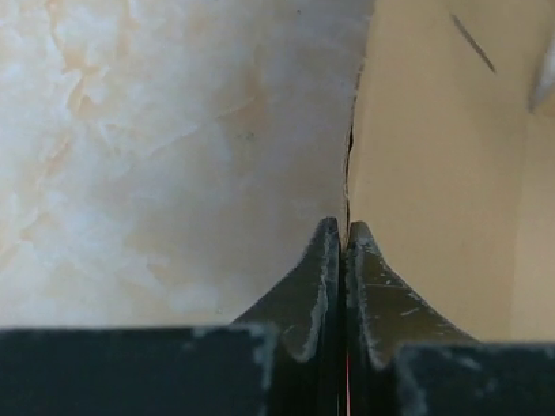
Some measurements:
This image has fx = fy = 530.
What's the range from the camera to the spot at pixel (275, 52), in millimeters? 324 mm
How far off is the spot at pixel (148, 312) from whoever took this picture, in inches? 11.8 in
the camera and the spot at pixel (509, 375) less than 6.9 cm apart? Yes
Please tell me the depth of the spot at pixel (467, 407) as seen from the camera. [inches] 1.2 in
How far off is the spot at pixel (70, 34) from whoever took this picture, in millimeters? 314 mm
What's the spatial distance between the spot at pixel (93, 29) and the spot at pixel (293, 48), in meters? 0.117 m
